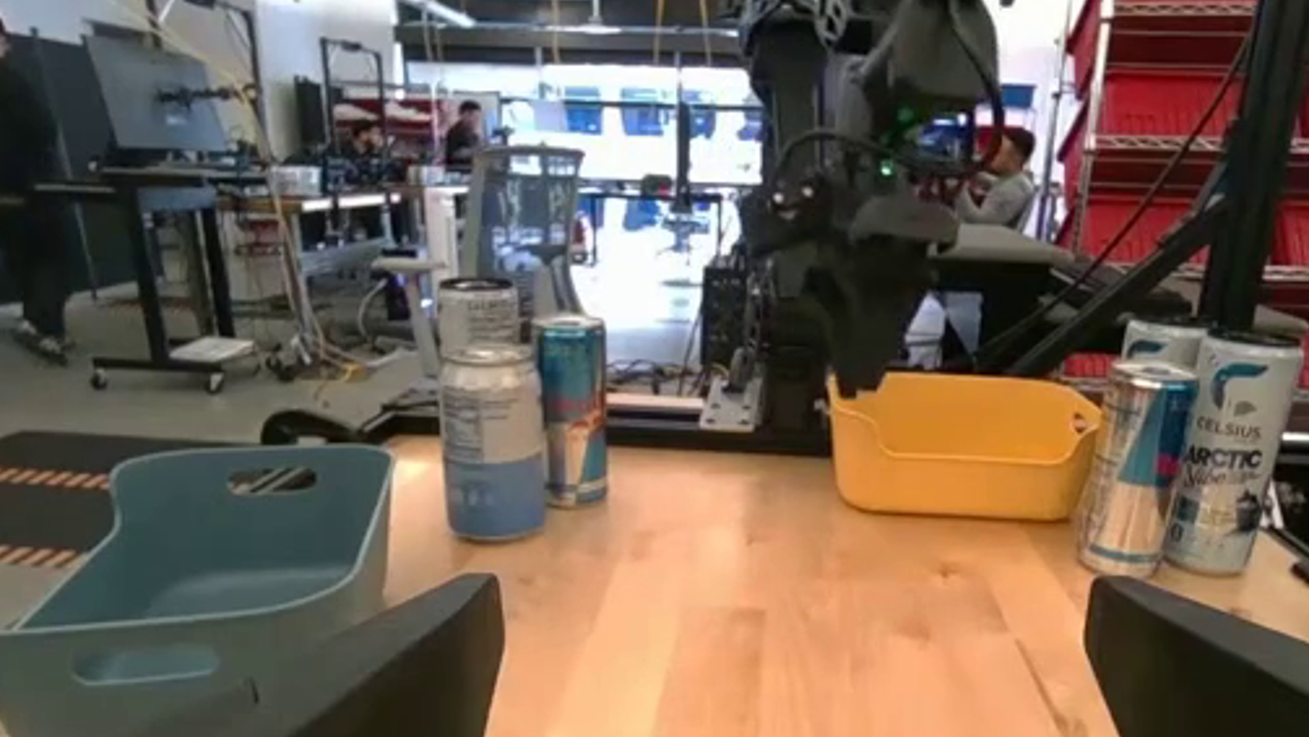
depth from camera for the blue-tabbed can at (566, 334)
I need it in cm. The camera is 58.7 cm from the blue-tabbed can at (566, 334).
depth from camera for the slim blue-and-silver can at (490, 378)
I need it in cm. The camera is 54.7 cm from the slim blue-and-silver can at (490, 378).
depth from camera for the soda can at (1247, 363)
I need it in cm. The camera is 53.8 cm from the soda can at (1247, 363).
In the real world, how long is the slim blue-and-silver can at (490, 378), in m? Approximately 0.129 m.
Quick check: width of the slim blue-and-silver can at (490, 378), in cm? 6.4 cm
